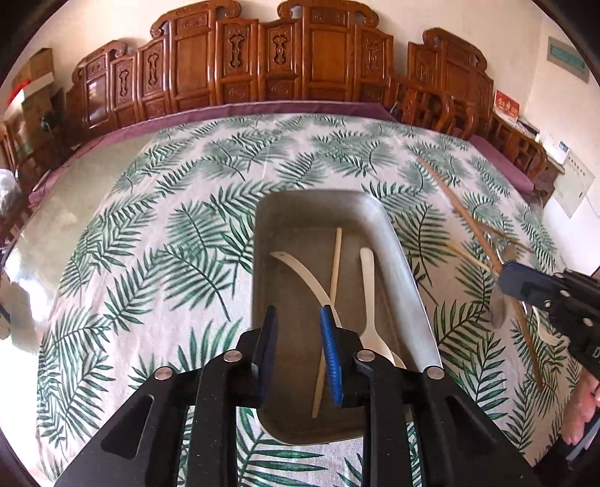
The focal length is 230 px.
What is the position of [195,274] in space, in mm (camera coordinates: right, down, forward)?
(-107, 20, 220)

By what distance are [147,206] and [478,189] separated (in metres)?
0.608

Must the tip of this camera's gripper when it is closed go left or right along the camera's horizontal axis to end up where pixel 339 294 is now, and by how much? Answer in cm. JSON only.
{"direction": "right", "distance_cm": 3.7}

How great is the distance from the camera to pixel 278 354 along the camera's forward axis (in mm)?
175

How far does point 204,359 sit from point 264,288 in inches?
3.30

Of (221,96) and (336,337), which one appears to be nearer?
(336,337)

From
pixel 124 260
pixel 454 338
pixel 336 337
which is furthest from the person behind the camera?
pixel 124 260

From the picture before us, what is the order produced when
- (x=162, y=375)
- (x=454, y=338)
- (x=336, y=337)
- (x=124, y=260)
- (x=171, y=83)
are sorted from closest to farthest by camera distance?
(x=162, y=375) < (x=336, y=337) < (x=454, y=338) < (x=124, y=260) < (x=171, y=83)

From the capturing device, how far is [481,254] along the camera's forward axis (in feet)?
0.831

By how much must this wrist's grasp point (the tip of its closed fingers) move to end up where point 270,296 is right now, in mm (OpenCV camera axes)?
(-27, 3, 77)

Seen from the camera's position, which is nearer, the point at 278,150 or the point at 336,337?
the point at 336,337

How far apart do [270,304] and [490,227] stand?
1.210ft

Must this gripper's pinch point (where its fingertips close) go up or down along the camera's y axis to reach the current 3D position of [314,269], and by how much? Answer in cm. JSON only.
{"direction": "up", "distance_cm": 2.0}

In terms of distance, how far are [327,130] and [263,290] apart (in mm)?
401

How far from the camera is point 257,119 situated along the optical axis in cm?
48.7

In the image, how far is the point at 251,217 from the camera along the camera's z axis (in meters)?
0.273

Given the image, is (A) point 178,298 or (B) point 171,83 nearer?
(A) point 178,298

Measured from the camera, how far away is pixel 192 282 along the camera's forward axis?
214mm

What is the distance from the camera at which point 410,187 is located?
33.2 cm

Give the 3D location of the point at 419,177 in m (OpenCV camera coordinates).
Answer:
(0.213, -0.138, 0.356)

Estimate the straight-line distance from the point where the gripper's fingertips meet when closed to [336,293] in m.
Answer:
0.088

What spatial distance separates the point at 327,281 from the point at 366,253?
0.174 feet

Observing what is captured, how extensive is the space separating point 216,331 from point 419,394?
16.9cm

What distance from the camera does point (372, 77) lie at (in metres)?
0.903

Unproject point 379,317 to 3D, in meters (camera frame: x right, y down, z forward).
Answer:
(0.073, 0.058, 0.197)

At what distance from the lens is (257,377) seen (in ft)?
0.238

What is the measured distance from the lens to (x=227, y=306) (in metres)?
0.201
